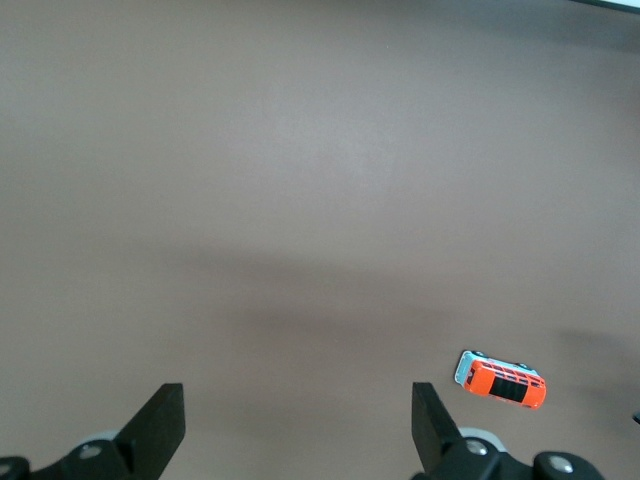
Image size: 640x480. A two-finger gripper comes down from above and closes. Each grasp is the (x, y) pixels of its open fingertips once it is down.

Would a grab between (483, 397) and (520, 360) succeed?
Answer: Yes

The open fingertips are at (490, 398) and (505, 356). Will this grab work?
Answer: Yes

